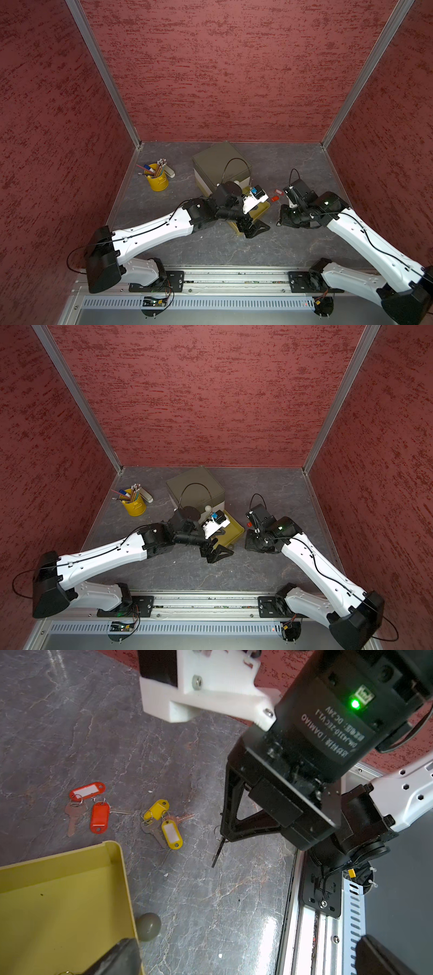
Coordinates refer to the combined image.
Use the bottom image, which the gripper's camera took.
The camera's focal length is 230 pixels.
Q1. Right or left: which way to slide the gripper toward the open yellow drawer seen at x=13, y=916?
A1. left

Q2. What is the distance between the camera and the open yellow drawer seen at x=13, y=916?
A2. approx. 9.8 inches

